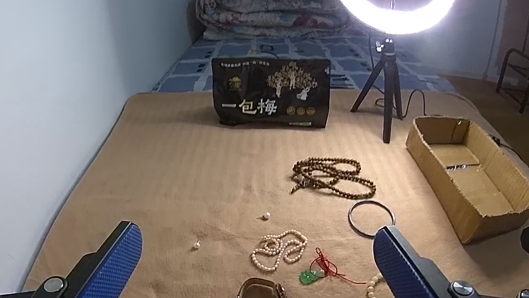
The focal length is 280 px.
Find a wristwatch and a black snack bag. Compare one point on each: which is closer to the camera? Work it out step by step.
Wristwatch: at (277, 292), depth: about 28.5 cm
Black snack bag: at (252, 88), depth: about 55.7 cm
Compare the depths: 28.5 < 55.7
Closer to the camera: wristwatch
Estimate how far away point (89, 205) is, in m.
0.41
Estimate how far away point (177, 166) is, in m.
0.49
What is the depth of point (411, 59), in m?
1.03
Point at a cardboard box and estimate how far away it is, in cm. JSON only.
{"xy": [483, 194], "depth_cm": 37.2}
